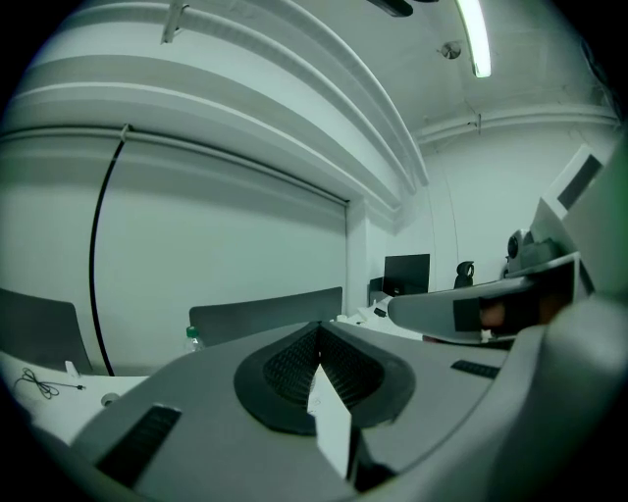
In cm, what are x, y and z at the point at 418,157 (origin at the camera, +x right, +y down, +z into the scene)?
(84.4, -76.2, 97.2)

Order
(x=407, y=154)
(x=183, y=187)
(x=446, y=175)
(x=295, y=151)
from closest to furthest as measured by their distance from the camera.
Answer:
(x=183, y=187)
(x=295, y=151)
(x=407, y=154)
(x=446, y=175)

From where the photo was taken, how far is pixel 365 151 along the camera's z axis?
1.259 meters

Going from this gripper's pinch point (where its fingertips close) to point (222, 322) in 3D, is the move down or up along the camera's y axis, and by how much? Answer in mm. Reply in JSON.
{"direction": "down", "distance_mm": 199}

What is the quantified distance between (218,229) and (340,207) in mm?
1103

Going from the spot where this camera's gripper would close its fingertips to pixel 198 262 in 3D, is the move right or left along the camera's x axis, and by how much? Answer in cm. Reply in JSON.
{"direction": "left", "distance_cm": 57.1}

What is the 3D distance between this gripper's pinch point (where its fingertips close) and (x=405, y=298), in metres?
0.062

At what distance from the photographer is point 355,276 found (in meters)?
1.336

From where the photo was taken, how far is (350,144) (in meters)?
1.071

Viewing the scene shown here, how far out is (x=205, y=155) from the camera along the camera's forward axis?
62.0cm

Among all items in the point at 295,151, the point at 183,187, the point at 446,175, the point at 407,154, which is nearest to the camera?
the point at 183,187

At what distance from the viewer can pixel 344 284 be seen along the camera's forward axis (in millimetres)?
1373

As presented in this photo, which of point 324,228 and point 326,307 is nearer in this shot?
point 326,307

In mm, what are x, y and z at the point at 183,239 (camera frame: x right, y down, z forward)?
(-620, -43, 557)

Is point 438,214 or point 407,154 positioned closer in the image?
point 407,154

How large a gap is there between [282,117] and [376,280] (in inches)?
57.03

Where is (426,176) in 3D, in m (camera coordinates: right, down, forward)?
(1.119, -0.736, 1.224)

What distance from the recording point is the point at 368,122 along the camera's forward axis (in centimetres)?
74.7

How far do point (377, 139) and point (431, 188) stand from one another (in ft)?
4.899

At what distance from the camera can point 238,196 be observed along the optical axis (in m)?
0.757

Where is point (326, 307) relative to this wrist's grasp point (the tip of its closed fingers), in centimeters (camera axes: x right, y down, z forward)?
(4.6, 27.9, 69.7)

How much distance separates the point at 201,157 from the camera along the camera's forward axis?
60.7 cm

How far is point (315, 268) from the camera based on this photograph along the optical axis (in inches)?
44.35

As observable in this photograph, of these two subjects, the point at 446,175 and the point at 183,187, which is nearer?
the point at 183,187

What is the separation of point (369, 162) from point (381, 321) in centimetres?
140.2

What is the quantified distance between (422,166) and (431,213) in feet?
3.035

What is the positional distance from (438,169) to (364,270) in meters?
1.946
